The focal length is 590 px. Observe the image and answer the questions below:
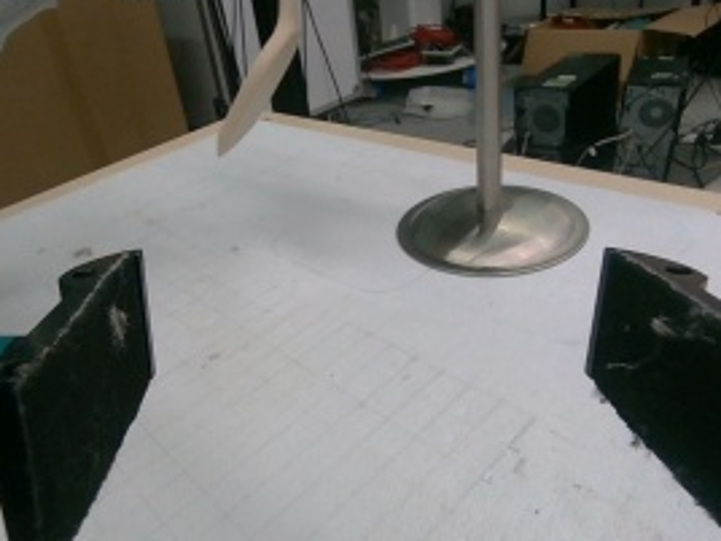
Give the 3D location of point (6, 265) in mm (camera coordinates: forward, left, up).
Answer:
(540, 345, 5)

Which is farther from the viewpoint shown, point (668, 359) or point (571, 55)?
point (571, 55)

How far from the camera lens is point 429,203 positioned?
527mm

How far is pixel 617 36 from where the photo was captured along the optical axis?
2375 millimetres

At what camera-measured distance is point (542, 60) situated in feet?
8.801

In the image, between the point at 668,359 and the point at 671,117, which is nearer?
the point at 668,359

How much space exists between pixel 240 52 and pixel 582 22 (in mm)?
1833

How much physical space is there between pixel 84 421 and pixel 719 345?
79 mm

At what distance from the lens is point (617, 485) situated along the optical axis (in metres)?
0.274

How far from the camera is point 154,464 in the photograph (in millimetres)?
310

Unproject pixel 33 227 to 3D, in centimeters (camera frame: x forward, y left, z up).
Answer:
(61.3, 36.0, 4.7)

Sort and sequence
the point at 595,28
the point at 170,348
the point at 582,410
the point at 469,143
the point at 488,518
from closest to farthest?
1. the point at 488,518
2. the point at 582,410
3. the point at 170,348
4. the point at 469,143
5. the point at 595,28

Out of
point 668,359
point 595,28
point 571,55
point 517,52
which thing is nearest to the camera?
point 668,359

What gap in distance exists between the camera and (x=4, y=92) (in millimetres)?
1762

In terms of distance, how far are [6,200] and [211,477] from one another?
1.986 meters

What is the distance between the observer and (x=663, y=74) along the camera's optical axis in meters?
1.724

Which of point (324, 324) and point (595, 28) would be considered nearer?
point (324, 324)

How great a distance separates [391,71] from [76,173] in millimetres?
1701

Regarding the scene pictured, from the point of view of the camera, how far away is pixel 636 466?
0.281m

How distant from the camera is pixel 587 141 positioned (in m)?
1.857

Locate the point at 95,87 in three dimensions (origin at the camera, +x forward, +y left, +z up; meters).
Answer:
(1.926, 0.912, 0.630)

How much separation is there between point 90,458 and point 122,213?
0.585 meters

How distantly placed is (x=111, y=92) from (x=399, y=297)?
1.906 metres
